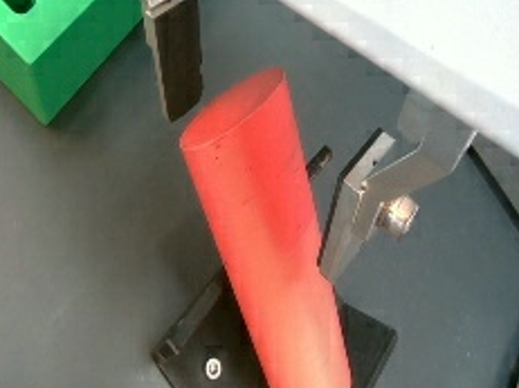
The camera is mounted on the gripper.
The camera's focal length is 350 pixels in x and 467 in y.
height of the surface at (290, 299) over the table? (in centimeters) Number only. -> 8.1
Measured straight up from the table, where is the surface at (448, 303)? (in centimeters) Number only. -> 0.0
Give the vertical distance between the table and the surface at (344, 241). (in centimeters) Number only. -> 13.0
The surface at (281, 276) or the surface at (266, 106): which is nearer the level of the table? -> surface at (281, 276)
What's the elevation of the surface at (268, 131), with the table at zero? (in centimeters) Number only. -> 11.8
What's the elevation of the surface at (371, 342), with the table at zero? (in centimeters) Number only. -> 3.0
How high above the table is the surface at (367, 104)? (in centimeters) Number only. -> 0.0
